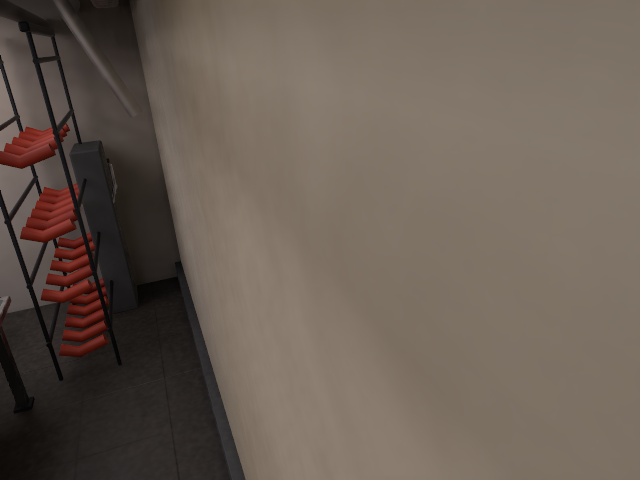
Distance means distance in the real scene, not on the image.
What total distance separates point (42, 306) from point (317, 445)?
511.5 centimetres

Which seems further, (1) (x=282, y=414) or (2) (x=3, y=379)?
(2) (x=3, y=379)

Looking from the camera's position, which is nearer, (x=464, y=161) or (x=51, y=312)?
(x=464, y=161)

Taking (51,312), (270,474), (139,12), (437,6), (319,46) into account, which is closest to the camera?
(437,6)

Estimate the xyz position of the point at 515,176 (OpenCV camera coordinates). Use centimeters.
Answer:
(10.2, -3.3, 25.6)

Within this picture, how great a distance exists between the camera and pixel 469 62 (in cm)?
27.2

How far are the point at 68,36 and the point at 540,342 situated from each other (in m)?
5.069

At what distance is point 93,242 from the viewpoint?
14.772 feet

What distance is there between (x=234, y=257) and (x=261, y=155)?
582 millimetres

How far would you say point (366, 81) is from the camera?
15.46 inches

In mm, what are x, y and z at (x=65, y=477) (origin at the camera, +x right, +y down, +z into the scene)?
(-1554, 1450, 2999)

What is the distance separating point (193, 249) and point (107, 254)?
2061mm

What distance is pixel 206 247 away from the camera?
6.783 feet

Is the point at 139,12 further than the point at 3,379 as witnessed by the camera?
No

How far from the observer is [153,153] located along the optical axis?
4.944m

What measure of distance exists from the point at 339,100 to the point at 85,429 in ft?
11.915

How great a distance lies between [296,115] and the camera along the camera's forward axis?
0.578 meters

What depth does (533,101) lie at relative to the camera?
0.235m

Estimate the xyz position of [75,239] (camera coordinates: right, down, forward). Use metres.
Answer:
(-2.367, -0.005, 4.755)

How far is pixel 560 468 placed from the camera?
26.9 cm

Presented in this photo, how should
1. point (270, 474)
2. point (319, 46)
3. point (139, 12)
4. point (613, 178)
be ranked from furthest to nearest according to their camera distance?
point (139, 12), point (270, 474), point (319, 46), point (613, 178)

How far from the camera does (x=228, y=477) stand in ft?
9.559

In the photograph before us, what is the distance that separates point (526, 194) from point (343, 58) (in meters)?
0.235
